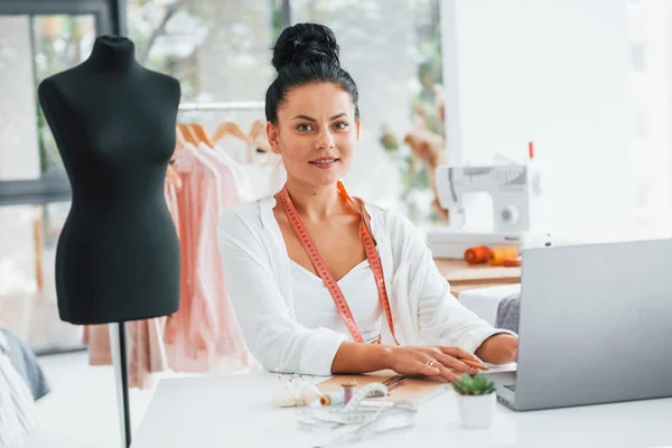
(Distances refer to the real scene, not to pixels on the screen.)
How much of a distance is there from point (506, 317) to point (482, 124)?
9.10ft

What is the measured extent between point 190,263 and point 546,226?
1.46 m

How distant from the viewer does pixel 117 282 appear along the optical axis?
2.65m

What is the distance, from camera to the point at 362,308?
210 centimetres

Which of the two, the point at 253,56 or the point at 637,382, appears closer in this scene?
the point at 637,382

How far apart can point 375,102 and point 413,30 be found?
55cm

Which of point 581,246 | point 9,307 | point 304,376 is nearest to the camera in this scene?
point 581,246

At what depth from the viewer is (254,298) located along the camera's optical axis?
76.9 inches

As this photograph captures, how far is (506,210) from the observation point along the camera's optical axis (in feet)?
11.8

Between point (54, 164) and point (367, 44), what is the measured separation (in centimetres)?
216

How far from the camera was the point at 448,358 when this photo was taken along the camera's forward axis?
5.65 feet

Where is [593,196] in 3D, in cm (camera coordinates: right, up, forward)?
(150, 16, 531)

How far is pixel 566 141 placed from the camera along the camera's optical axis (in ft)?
17.2

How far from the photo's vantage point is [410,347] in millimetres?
1745

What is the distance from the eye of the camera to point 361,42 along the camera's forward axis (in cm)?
599

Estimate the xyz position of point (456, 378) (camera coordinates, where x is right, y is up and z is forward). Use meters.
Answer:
(0.22, -0.29, 1.69)

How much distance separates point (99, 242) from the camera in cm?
264

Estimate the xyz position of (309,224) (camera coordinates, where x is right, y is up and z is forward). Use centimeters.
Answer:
(-6, 0, 218)

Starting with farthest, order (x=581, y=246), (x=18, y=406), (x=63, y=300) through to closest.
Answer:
(x=18, y=406) → (x=63, y=300) → (x=581, y=246)

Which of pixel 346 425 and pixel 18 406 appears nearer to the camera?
pixel 346 425

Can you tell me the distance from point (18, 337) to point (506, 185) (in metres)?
2.21

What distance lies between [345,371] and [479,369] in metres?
0.26

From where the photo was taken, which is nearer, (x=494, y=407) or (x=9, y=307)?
(x=494, y=407)
